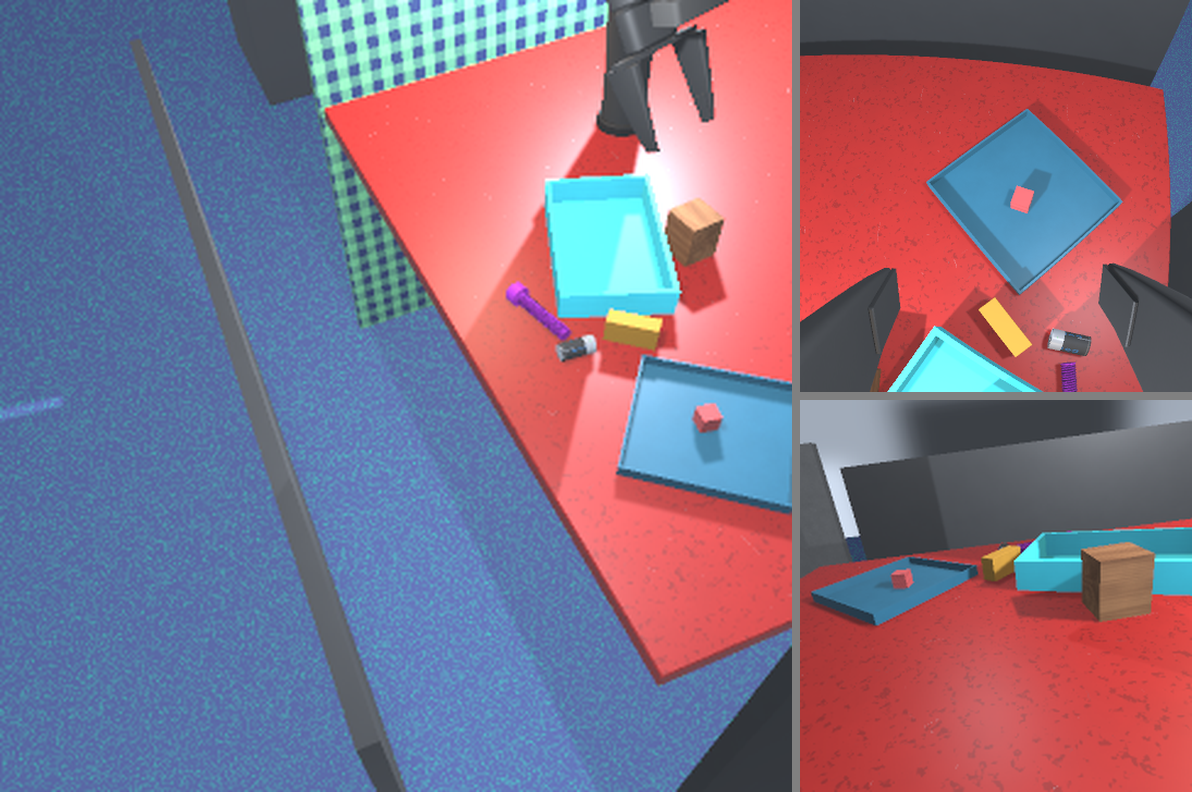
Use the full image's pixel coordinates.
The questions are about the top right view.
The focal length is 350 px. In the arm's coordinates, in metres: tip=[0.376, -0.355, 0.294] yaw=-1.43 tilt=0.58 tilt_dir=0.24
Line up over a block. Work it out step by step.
Block: at (1005, 326)
Where the gripper would land: (1004, 316)
Offset right in the picture ≈ 0.001 m
Offset up in the picture ≈ -0.012 m
Picture right, in the arm's axes = (cos(yaw), sin(yaw)) = (cos(-1.43), sin(-1.43)) = (0.140, -0.990)
Picture up, in the arm's axes = (-sin(yaw), cos(yaw)) = (0.990, 0.140)
Move = offset right × picture right + offset up × picture up = 0.001 × (0.140, -0.990) + (-0.012) × (0.990, 0.140) = (-0.012, -0.003) m
Goal = tip + move = (0.376, -0.355) + (-0.012, -0.003) = (0.364, -0.358) m
Distance to move = √((-0.012)² + (-0.003)²) = 0.012 m
Lined up before the move (within 0.02 m)? 0.012 < 0.02, so yes
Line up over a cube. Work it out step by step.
Cube: at (1022, 199)
Where the gripper would land: (1004, 316)
Offset right in the picture ≈ 0.028 m
Offset up in the picture ≈ 0.151 m
Picture right, in the arm's axes = (cos(yaw), sin(yaw)) = (cos(-1.43), sin(-1.43)) = (0.140, -0.990)
Picture up, in the arm's axes = (-sin(yaw), cos(yaw)) = (0.990, 0.140)
Move = offset right × picture right + offset up × picture up = 0.028 × (0.140, -0.990) + 0.151 × (0.990, 0.140) = (0.153, -0.007) m
Goal = tip + move = (0.376, -0.355) + (0.153, -0.007) = (0.529, -0.362) m
Distance to move = √(0.153² + (-0.007)²) = 0.153 m
Lined up before the move (within 0.02 m)? 0.153 ≥ 0.02, so no
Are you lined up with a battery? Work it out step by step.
Battery: at (1069, 342)
Where the gripper would land: (1004, 316)
Offset right in the picture ≈ 0.079 m
Offset up in the picture ≈ -0.035 m
Picture right, in the arm's axes = (cos(yaw), sin(yaw)) = (cos(-1.43), sin(-1.43)) = (0.140, -0.990)
Picture up, in the arm's axes = (-sin(yaw), cos(yaw)) = (0.990, 0.140)
Move = offset right × picture right + offset up × picture up = 0.079 × (0.140, -0.990) + (-0.035) × (0.990, 0.140) = (-0.024, -0.083) m
Goal = tip + move = (0.376, -0.355) + (-0.024, -0.083) = (0.352, -0.438) m
Distance to move = √((-0.024)² + (-0.083)²) = 0.086 m
Lined up (within 0.02 m)? 0.086 ≥ 0.02, so no
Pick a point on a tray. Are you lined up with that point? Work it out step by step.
Tray: at (1051, 208)
Where the gripper would land: (1004, 316)
Offset right in the picture ≈ 0.070 m
Offset up in the picture ≈ 0.146 m
Picture right, in the arm's axes = (cos(yaw), sin(yaw)) = (cos(-1.43), sin(-1.43)) = (0.140, -0.990)
Picture up, in the arm's axes = (-sin(yaw), cos(yaw)) = (0.990, 0.140)
Move = offset right × picture right + offset up × picture up = 0.070 × (0.140, -0.990) + 0.146 × (0.990, 0.140) = (0.154, -0.049) m
Goal = tip + move = (0.376, -0.355) + (0.154, -0.049) = (0.530, -0.404) m
Distance to move = √(0.154² + (-0.049)²) = 0.162 m
Lined up (within 0.02 m)? 0.162 ≥ 0.02, so no
